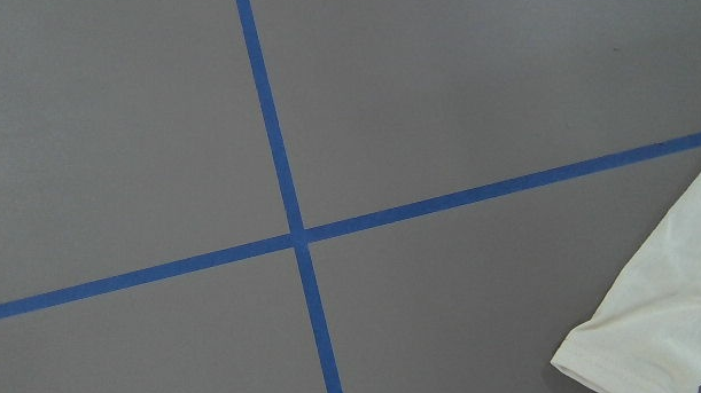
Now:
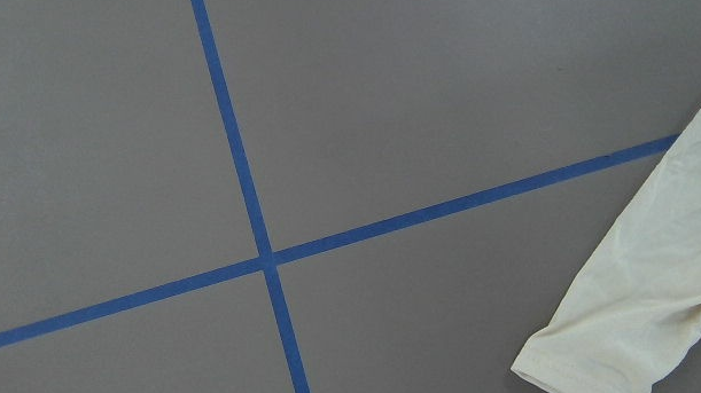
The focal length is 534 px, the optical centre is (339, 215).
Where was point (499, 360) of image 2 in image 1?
[538, 353]
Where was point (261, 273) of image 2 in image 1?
[291, 250]
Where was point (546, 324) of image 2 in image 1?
[590, 317]
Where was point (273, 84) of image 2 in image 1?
[311, 52]
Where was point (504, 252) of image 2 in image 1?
[548, 240]
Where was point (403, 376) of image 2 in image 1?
[436, 364]
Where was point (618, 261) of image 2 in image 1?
[669, 255]
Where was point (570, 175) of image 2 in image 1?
[622, 162]
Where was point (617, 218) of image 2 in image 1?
[669, 209]
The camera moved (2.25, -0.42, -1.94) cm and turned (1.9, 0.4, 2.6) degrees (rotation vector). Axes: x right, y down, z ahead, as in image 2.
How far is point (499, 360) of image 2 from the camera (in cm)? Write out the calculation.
In image 1: (538, 353)
Lens distortion: small
Corrected for the turn = (538, 353) rotated by (-1.9, -0.4, -2.6) degrees = (542, 362)
Disparity in x = 542 - 499 = 43 px
Pixels from centre = 542 - 339 = 203 px
Depth = (focal length * move right - pixels from centre * move ahead) / disparity = (534 * 2.25 - 203 * (-1.94)) / 43 = (1201.5 - (-393.82)) / 43 = 1595.32 / 43 = 37.1 cm
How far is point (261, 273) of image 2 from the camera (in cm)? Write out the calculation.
In image 1: (291, 250)
Lens distortion: small
Corrected for the turn = (291, 250) rotated by (-1.9, -0.4, -2.6) degrees = (289, 270)
Disparity in x = 289 - 261 = 28 px
Pixels from centre = 289 - 339 = -50 px
Depth = (focal length * move right - pixels from centre * move ahead) / disparity = (534 * 2.25 - (-50) * (-1.94)) / 28 = (1201.5 - 97) / 28 = 1104.5 / 28 = 39.4 cm
